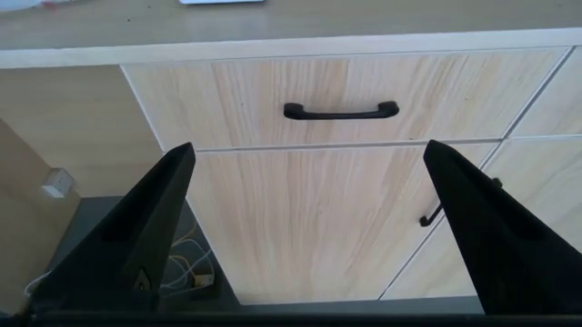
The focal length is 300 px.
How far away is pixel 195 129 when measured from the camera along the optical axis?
41.2cm

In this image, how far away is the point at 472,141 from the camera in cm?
44.6

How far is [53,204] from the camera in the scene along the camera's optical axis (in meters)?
1.239

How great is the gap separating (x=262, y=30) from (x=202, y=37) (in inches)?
2.57

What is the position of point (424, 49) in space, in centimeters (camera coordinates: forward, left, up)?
(33.2, -14.8, 12.6)

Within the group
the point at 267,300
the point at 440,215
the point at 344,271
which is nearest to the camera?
the point at 440,215

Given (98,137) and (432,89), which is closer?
(432,89)

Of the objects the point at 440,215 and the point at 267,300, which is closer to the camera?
the point at 440,215

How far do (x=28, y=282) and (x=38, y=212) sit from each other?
0.261 metres

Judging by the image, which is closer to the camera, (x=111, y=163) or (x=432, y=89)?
(x=432, y=89)

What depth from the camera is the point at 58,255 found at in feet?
3.985

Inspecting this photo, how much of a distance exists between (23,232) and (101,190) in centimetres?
31.8

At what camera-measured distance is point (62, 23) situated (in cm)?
33.0

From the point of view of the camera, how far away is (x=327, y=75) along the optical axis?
354mm

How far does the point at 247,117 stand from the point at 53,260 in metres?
1.297

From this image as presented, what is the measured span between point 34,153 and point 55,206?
24.0cm

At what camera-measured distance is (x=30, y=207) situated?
1130 mm

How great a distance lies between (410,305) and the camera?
1088 mm

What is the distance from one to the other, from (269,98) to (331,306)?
36.55 inches

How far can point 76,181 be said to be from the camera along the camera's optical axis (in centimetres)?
129.8

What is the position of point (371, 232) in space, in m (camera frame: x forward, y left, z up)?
(0.663, -0.178, -0.157)

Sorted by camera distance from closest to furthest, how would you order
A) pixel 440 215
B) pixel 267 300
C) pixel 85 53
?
pixel 85 53, pixel 440 215, pixel 267 300

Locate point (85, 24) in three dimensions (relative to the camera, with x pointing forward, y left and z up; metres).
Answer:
(0.332, 0.231, 0.154)
